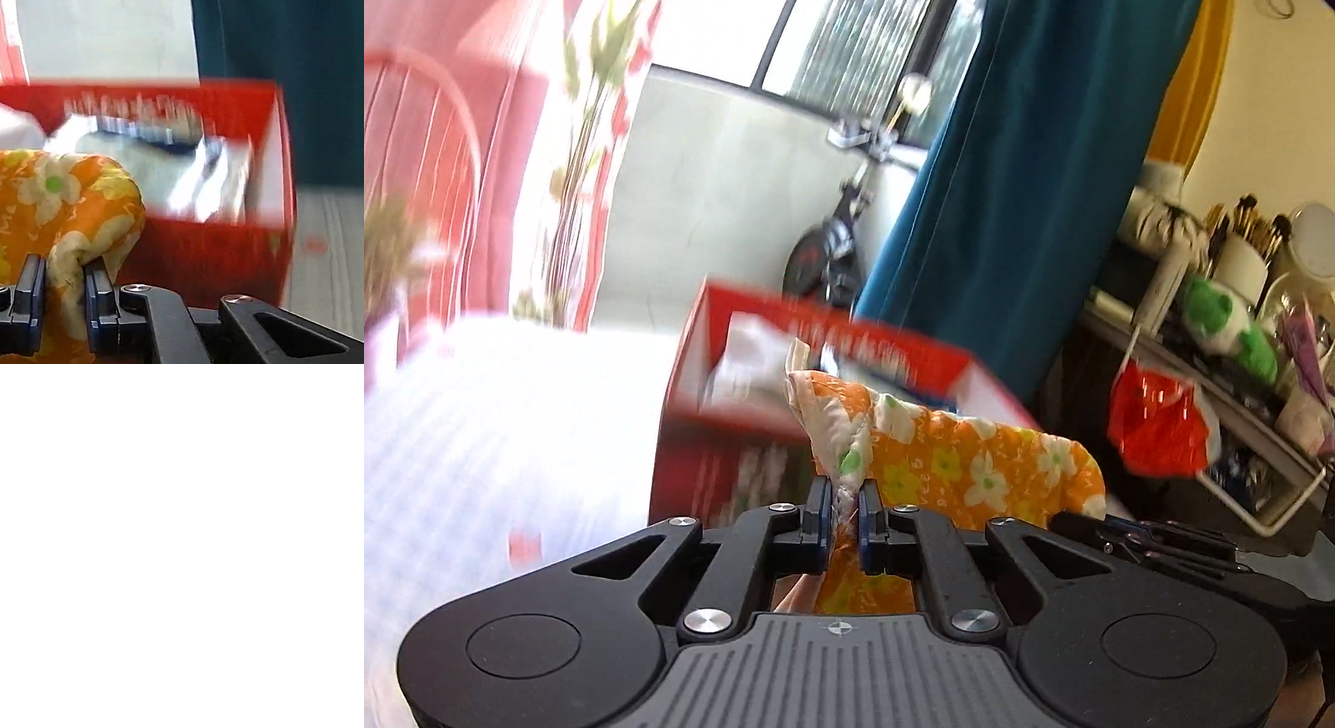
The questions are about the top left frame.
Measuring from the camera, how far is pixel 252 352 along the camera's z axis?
2.93 inches

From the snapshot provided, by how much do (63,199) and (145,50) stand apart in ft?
6.486

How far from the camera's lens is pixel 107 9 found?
1.933 metres

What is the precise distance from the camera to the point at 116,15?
1949mm

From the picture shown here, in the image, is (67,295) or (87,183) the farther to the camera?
(87,183)

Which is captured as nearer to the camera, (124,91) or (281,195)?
(281,195)

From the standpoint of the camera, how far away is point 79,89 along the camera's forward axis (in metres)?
0.441

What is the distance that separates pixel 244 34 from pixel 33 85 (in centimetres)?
23.0

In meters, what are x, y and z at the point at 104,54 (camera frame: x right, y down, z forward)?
(-0.335, -0.573, 2.017)

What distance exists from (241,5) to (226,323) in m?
0.437

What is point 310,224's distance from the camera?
1.474 feet

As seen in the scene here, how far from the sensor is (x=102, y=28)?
6.450 ft

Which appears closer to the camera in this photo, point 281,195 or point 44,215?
point 44,215

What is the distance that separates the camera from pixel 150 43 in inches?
79.50

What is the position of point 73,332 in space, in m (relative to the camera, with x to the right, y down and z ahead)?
(-0.029, 0.042, 0.123)

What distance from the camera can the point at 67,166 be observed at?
0.150 m

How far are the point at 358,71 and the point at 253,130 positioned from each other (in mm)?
146

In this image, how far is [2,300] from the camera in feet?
0.287

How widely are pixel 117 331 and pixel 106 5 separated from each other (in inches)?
79.79

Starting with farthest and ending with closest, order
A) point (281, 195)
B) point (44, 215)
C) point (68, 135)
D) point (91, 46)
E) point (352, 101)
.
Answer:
point (91, 46) > point (352, 101) > point (68, 135) > point (281, 195) > point (44, 215)

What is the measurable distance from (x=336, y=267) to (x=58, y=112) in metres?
0.304

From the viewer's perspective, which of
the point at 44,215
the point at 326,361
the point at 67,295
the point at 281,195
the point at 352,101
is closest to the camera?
the point at 326,361

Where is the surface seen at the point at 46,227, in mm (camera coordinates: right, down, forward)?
(-42, 15, 143)
